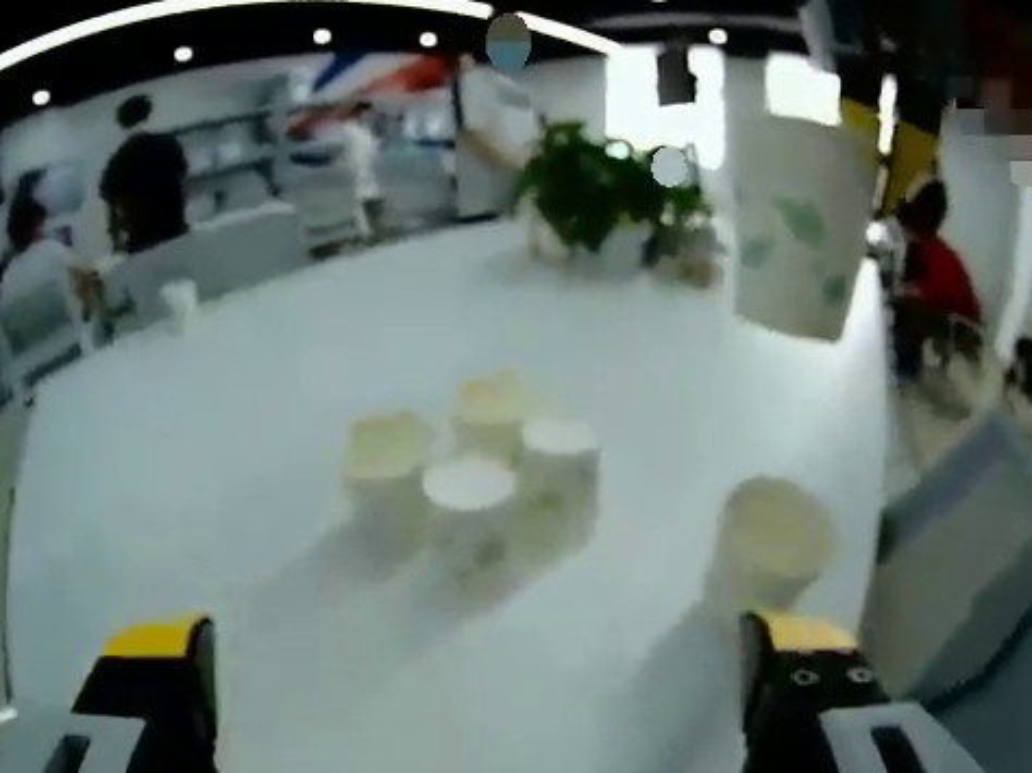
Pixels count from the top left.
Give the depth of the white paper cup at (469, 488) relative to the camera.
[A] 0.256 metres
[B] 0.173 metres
A
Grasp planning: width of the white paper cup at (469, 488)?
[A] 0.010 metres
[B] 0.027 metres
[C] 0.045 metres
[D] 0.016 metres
C
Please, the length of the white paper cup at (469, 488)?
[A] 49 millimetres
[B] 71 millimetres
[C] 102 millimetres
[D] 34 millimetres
B
